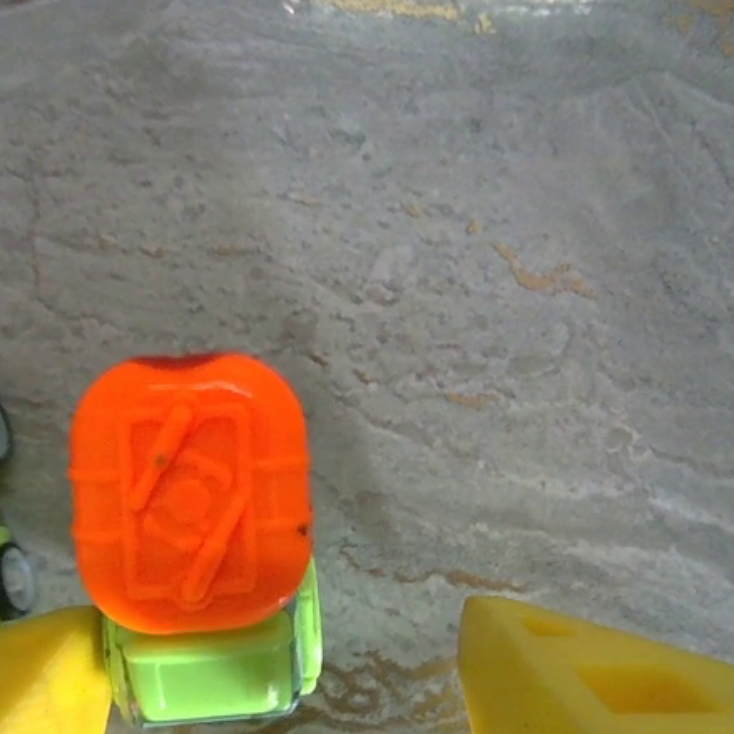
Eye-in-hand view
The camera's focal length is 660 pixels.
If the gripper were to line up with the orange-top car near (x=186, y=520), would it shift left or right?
left
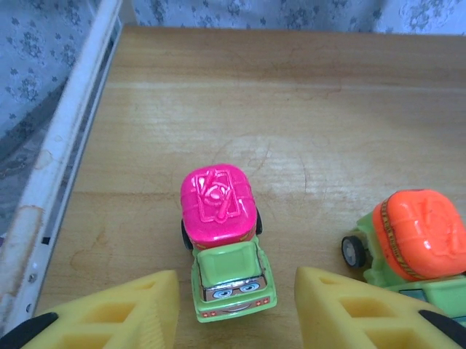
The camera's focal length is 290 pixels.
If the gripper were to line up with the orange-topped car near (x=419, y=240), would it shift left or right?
right
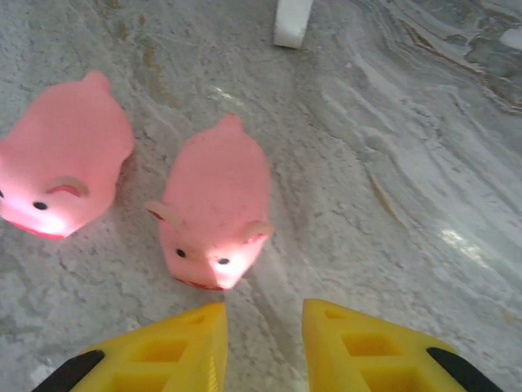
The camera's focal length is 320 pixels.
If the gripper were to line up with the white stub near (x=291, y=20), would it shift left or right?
right
